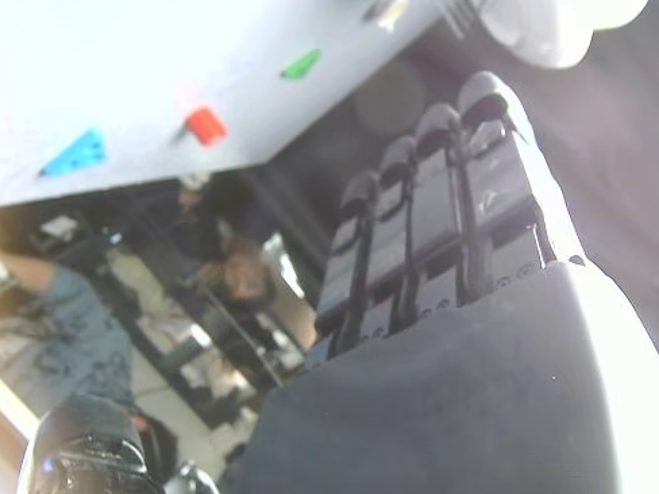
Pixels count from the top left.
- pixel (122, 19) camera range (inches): 10.7
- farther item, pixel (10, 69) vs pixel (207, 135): pixel (207, 135)
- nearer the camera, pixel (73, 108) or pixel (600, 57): pixel (73, 108)
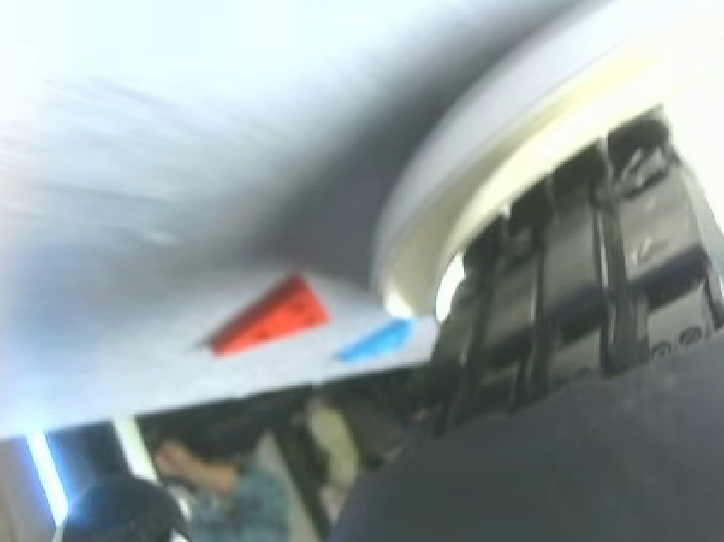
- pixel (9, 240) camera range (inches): 5.3
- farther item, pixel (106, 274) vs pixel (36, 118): pixel (106, 274)
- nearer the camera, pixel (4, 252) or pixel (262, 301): pixel (4, 252)
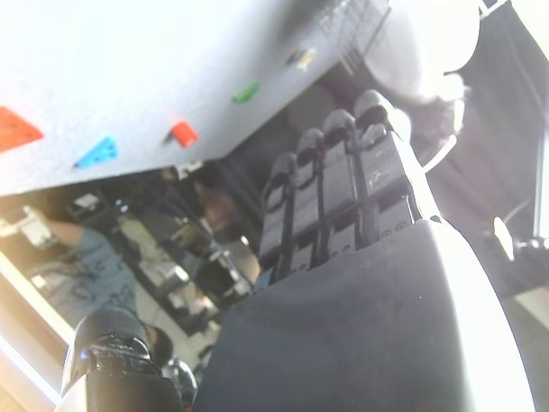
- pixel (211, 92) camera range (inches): 17.8
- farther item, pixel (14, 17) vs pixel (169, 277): pixel (169, 277)
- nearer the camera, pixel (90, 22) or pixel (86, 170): pixel (90, 22)
